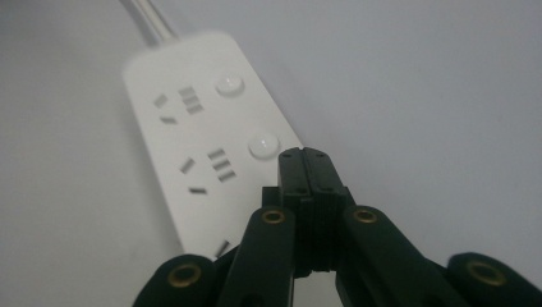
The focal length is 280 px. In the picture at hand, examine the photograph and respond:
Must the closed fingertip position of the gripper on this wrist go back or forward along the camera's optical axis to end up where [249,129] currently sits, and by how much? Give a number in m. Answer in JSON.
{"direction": "forward", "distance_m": 0.026}

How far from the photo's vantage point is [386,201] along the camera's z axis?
0.16m

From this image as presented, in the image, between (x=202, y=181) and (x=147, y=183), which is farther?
(x=147, y=183)

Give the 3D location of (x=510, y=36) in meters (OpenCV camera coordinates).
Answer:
(0.187, -0.092, 0.214)

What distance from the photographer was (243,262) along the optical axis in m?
0.06

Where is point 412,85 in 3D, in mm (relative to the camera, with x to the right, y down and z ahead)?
(100, -48, 193)

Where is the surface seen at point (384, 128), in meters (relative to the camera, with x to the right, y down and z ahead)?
(0.073, -0.017, 0.177)

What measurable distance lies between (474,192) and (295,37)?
158 millimetres

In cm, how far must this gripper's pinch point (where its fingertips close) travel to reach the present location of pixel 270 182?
1.7

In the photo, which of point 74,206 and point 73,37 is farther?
point 73,37

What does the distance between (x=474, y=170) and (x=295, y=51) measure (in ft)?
0.46

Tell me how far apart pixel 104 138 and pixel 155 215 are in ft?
0.20

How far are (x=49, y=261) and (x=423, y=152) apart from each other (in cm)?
21.5

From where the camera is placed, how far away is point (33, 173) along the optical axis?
0.522 ft

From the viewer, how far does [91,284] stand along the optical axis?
134mm

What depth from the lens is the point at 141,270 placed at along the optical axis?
137 mm

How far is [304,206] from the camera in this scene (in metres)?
0.07

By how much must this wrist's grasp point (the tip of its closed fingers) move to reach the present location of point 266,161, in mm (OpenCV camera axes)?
(-11, -5, 18)

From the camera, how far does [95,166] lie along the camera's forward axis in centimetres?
16.2

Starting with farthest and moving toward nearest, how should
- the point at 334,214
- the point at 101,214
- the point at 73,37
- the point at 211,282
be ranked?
the point at 73,37, the point at 101,214, the point at 334,214, the point at 211,282

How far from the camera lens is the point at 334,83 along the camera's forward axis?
0.19 meters

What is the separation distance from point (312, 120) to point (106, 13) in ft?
0.61

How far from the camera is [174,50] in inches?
6.33

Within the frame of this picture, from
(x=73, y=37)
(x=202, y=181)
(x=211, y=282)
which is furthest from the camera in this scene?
(x=73, y=37)

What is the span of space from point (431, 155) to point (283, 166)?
4.84 inches

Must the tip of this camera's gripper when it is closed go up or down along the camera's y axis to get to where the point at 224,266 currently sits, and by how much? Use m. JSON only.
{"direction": "down", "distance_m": 0.018}
